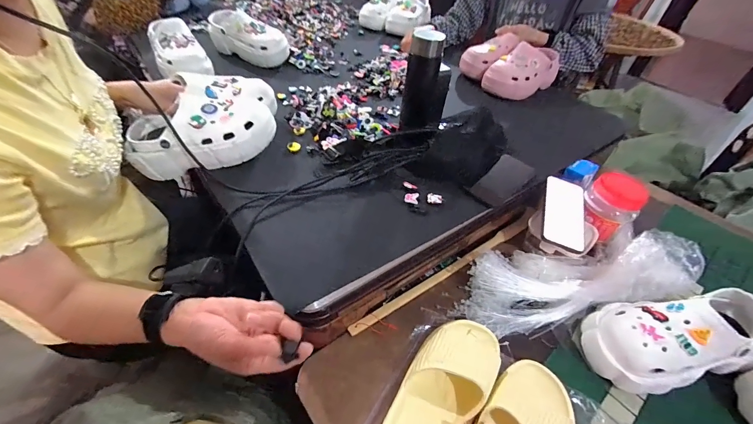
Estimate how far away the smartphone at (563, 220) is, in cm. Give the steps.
Opposite edges: (563, 180), (563, 249)
True size parallel to the image plane ≈ 13.1 cm
Size in pixels = 249 - 180 = 69 px
Focal length ≈ 330 px
Distance = focal length * true size / size in pixels = 330 * 13.1 / 69 = 62.7 cm
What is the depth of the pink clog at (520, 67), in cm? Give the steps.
Opposite edges: (494, 95), (553, 50)
True size parallel to the image plane ≈ 21.0 cm
Size in pixels = sqrt((553 - 494)^2 + (95 - 50)^2) = 74 px
Distance = focal length * true size / size in pixels = 330 * 21.0 / 74 = 93.6 cm
